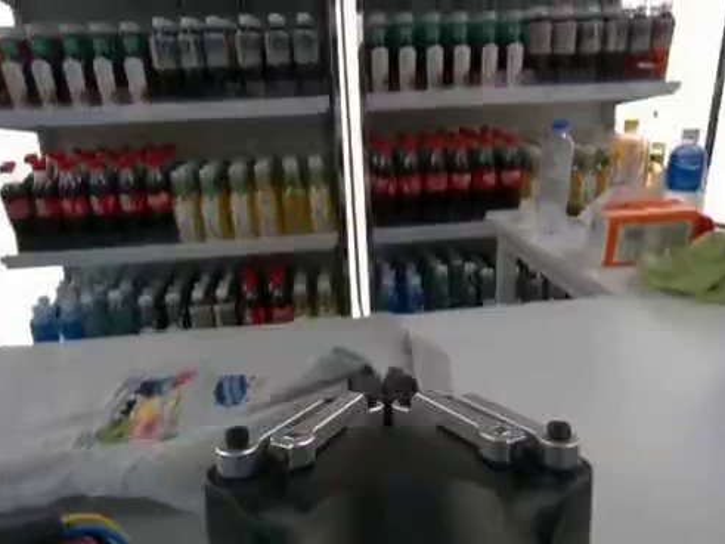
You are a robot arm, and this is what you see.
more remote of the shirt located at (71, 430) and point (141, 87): Point (141, 87)
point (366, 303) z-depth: 1.33 metres
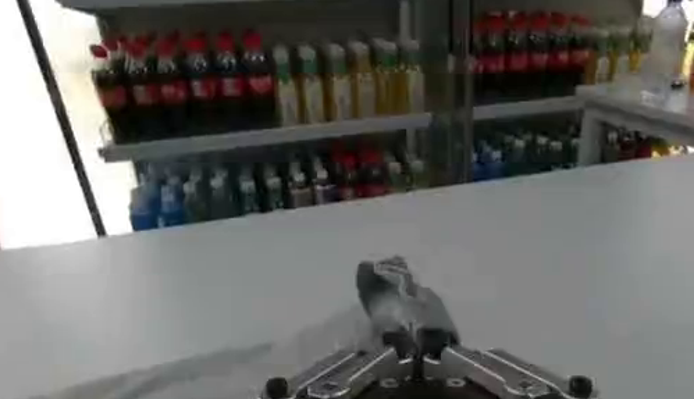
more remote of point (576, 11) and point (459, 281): Point (576, 11)
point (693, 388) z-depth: 0.26 metres
